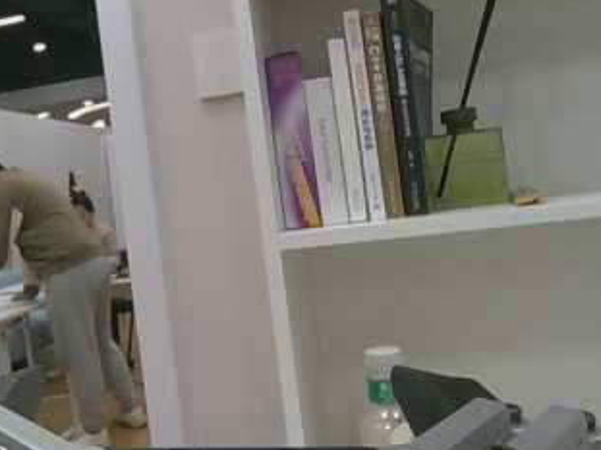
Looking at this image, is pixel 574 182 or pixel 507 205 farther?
pixel 574 182

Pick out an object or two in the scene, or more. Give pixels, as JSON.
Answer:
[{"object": "small bottle", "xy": [385, 400]}]

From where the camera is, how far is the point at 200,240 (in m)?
1.103

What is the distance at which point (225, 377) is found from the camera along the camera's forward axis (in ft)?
3.653

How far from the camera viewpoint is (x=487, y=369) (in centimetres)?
106.3

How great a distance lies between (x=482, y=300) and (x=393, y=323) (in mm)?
120

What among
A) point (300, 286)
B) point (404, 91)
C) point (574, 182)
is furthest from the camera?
point (574, 182)

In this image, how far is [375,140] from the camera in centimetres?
87.4

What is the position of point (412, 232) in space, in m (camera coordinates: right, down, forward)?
(0.115, 0.008, 0.826)

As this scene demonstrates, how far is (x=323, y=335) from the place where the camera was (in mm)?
1087

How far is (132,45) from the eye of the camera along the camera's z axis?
42.71 inches

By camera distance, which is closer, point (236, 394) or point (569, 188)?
point (569, 188)

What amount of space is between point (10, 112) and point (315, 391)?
6129 millimetres

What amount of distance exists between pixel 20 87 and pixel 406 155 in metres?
6.363

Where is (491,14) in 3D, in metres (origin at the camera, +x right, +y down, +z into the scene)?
(0.223, -0.250, 0.935)

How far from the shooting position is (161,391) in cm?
111.1

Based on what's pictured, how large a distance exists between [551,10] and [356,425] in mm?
611

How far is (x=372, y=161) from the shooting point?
2.874 feet
